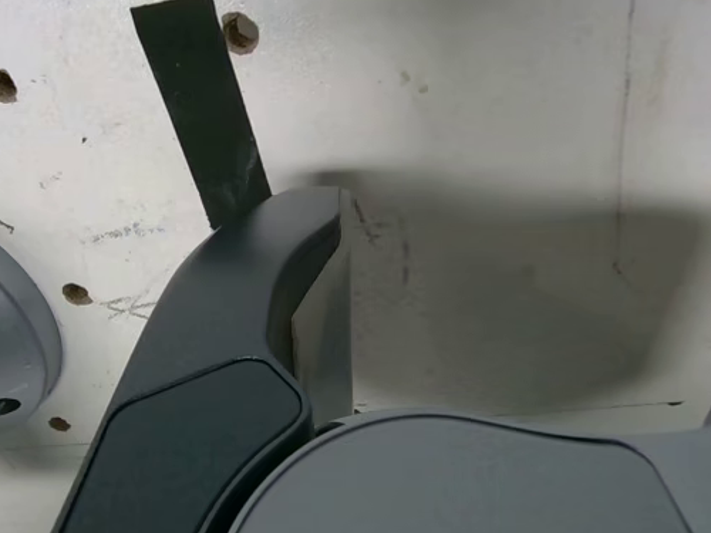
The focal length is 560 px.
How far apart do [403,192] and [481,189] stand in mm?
20

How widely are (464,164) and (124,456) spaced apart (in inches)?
4.21

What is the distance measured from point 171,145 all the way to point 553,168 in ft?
0.320

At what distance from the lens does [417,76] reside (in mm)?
130

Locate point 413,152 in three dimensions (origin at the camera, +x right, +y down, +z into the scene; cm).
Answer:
(1.4, -2.9, 14.1)

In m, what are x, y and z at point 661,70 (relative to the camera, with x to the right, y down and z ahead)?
(0.070, -0.045, 0.129)

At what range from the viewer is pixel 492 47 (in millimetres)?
127

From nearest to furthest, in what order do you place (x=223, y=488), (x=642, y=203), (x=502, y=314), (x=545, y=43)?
(x=223, y=488) → (x=545, y=43) → (x=642, y=203) → (x=502, y=314)

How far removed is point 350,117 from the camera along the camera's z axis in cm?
13.6

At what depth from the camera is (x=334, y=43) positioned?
0.414 feet

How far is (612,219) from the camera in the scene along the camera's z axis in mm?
150

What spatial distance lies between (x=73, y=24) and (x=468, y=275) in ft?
0.391

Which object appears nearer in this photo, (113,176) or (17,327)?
(113,176)

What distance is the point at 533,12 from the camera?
12.2cm

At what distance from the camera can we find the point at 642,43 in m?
0.125

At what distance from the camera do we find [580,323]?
170mm

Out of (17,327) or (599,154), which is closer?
(599,154)

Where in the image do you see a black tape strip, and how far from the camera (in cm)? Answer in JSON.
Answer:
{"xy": [199, 107], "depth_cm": 13.4}
